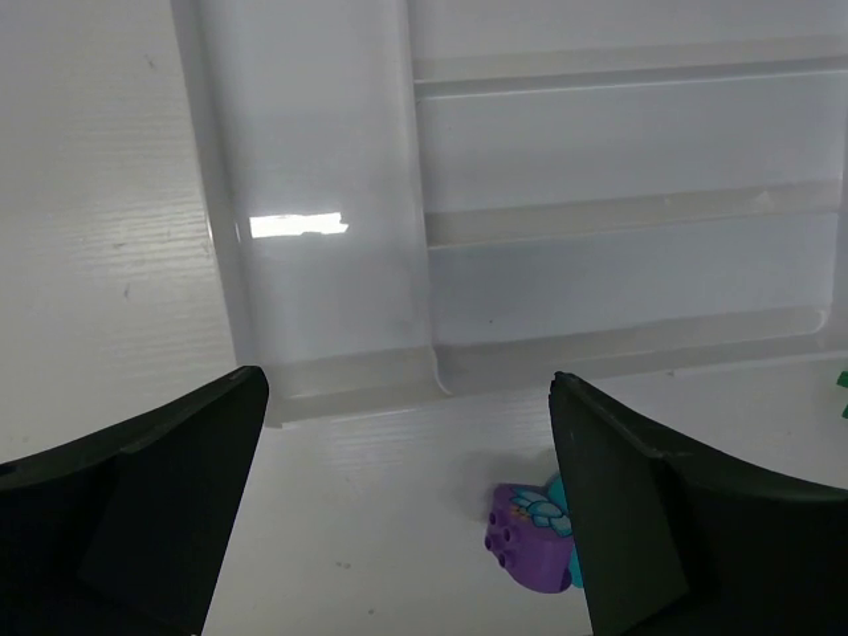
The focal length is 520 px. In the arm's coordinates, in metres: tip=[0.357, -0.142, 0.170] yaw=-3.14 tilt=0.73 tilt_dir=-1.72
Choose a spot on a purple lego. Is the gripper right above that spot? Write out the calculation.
Purple lego: pixel (528, 533)
Going straight down, the gripper lands at: (380, 310)
Gap right in the image ≈ 0.078 m
Gap up in the image ≈ -0.119 m
Image right, in the arm's axes = (cos(yaw), sin(yaw)) = (cos(-3.14), sin(-3.14)) = (-1.000, -0.002)
Image up, in the arm's axes = (-sin(yaw), cos(yaw)) = (0.002, -1.000)
Move = gap right × image right + gap up × image up = 0.078 × (-1.000, -0.002) + (-0.119) × (0.002, -1.000) = (-0.078, 0.119) m
Target = tip + move = (0.357, -0.142) + (-0.078, 0.119) = (0.279, -0.023) m
Length of the move = √((-0.078)² + 0.119²) = 0.142 m
Lined up (within 0.02 m)? 0.142 ≥ 0.02, so no
